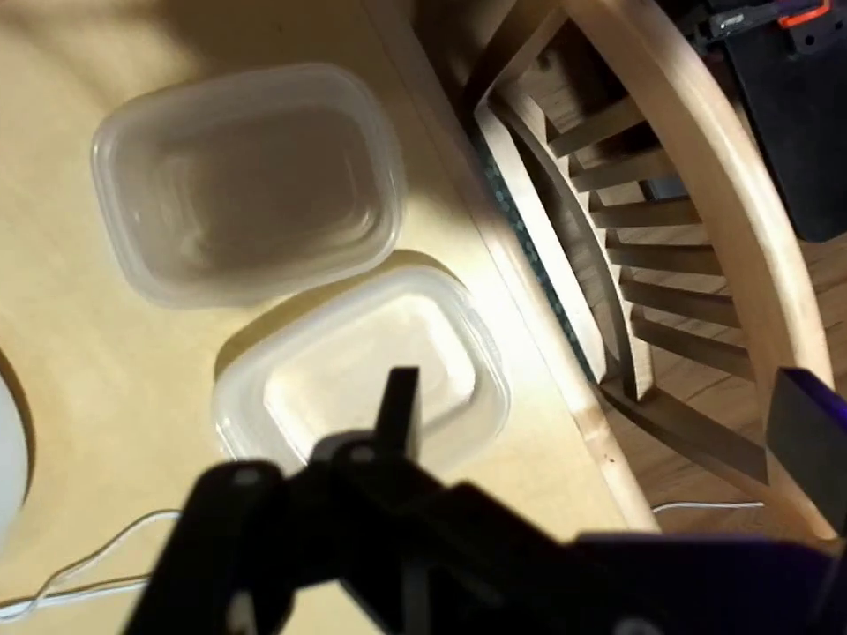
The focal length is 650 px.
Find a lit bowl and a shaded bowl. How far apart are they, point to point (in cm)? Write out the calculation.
Lit bowl: at (338, 370), depth ≈ 55.1 cm
Shaded bowl: at (251, 190), depth ≈ 51.7 cm
Gap across the image ≈ 16.0 cm
Depth gap = 55.1 − 51.7 = 3.4 cm
Distance = √(gap across the image² + depth gap²) = √(16.0² + 3.4²) = 16.4 cm
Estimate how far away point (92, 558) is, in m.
0.574
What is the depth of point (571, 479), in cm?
57.3
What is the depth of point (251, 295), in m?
0.513
